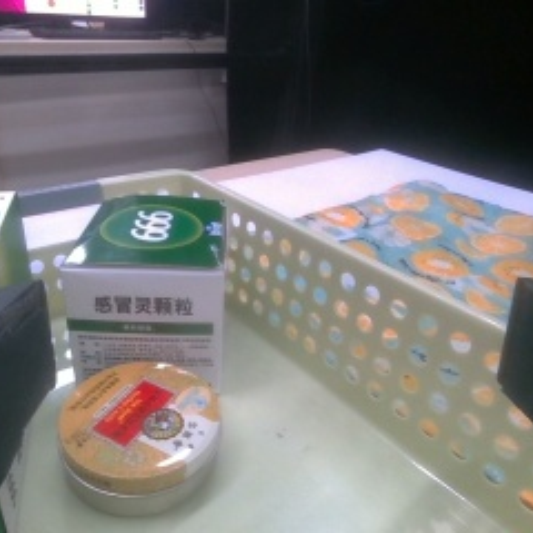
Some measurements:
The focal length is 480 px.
| the red label near (118, 427) → the pale yellow perforated basket near (380, 440) length | 12.6 cm. |
| the box near (141, 267) real width | 7.4 cm. |
| camera depth of the pale yellow perforated basket near (380, 440) | 23.6 cm. |
